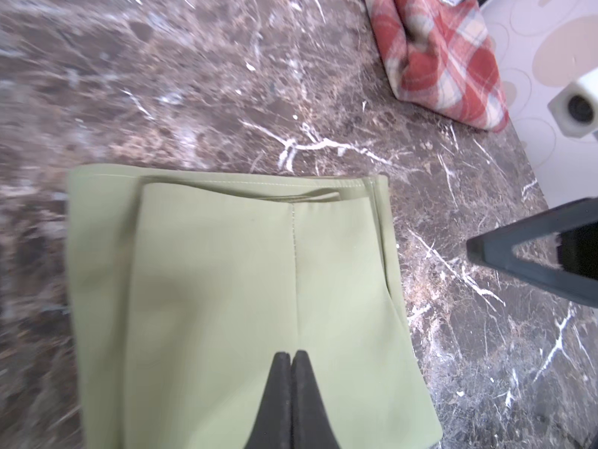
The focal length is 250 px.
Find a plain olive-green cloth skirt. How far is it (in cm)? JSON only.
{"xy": [223, 268], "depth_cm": 15.2}
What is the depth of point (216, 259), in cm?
15.3
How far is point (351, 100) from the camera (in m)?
0.28
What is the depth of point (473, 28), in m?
0.39
